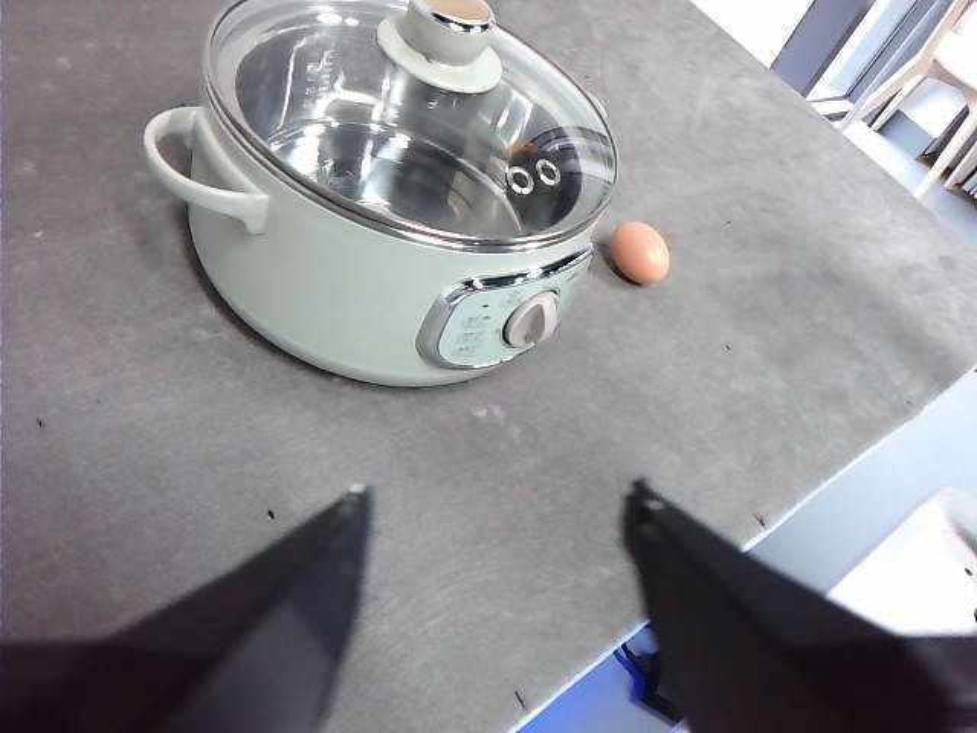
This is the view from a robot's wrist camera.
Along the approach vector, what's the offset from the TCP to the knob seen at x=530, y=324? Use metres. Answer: roughly 0.26 metres
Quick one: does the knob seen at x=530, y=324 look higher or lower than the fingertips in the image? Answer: higher
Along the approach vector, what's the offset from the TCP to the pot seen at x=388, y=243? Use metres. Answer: roughly 0.21 metres
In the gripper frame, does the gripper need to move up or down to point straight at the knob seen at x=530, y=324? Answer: down
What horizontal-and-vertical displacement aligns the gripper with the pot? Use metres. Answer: left: 0.05 metres / up: 0.01 metres
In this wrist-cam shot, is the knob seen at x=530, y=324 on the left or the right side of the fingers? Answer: right
